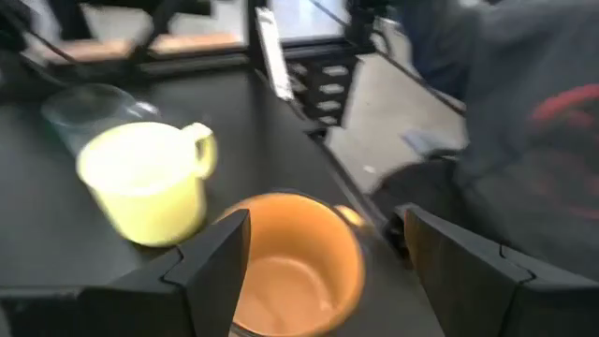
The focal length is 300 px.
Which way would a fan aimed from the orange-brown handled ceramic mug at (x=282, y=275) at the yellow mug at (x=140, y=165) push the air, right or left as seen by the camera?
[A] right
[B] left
[B] left

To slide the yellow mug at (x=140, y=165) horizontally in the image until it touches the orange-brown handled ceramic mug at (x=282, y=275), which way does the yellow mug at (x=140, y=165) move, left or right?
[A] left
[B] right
[B] right

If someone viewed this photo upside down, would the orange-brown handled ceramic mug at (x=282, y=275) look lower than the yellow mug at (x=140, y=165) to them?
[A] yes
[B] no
[B] no

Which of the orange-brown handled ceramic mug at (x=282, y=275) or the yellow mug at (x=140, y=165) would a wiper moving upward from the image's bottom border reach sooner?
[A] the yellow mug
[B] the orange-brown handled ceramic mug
[B] the orange-brown handled ceramic mug

